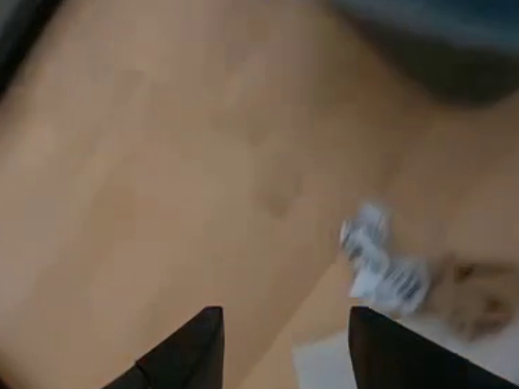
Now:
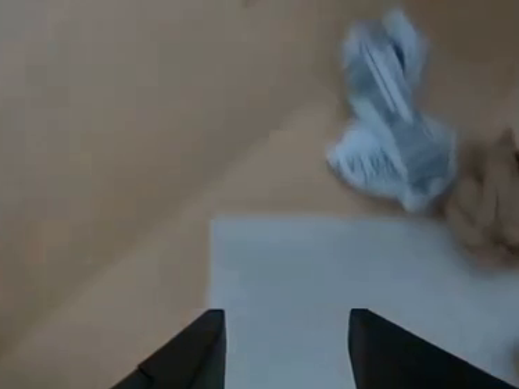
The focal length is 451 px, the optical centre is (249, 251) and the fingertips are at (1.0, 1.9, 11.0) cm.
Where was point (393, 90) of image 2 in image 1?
[374, 249]
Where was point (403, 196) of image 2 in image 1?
[399, 306]
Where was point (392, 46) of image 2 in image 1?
[366, 225]
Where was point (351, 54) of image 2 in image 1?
[343, 237]
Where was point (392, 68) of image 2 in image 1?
[369, 237]
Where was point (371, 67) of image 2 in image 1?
[356, 240]
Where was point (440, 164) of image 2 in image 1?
[417, 281]
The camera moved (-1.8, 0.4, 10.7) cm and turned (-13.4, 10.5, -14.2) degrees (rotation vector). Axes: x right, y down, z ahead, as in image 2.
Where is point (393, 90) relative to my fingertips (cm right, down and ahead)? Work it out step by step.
Same point in image 1: (374, 249)
Lens distortion: small
With the camera's turn undone = (374, 249) rotated by (13.4, -10.5, 14.2) degrees = (300, 165)
Parallax in x = 300 − 393 = -93 px
Pixels from centre = 300 − 249 = 51 px
Depth = (focal length × move right − pixels from centre × move ahead) / parallax = (451 × (-1.8) − 51 × 10.7) / (-93) = (-811.8 − 545.7) / (-93) = -1357.5 / (-93) = 14.6 cm
Right of the camera = (x − centre x) × depth / focal length = (393 − 249) × 14.6 / 451 = 4.7 cm
Down from the camera = (y − centre y) × depth / focal length = (90 − 251) × 14.6 / 451 = -5.2 cm
Offset = (right, down, depth) − fingertips = (4.7, -5.2, 14.6) − (1.0, 1.9, 11.0) = (3.7, -7.1, 3.6) cm
Between the fingers? no
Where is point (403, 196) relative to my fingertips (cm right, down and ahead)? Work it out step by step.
Same point in image 1: (399, 306)
Lens distortion: small
With the camera's turn undone = (399, 306) rotated by (13.4, -10.5, 14.2) degrees = (307, 224)
Parallax in x = 307 − 403 = -96 px
Pixels from centre = 307 − 249 = 58 px
Depth = (focal length × move right − pixels from centre × move ahead) / parallax = (451 × (-1.8) − 58 × 10.7) / (-96) = (-811.8 − 620.6) / (-96) = -1432.4 / (-96) = 14.9 cm
Right of the camera = (x − centre x) × depth / focal length = (403 − 249) × 14.9 / 451 = 5.1 cm
Down from the camera = (y − centre y) × depth / focal length = (196 − 251) × 14.9 / 451 = -1.8 cm
Offset = (right, down, depth) − fingertips = (5.1, -1.8, 14.9) − (1.0, 1.9, 11.0) = (4.1, -3.7, 3.9) cm
Between the fingers? no
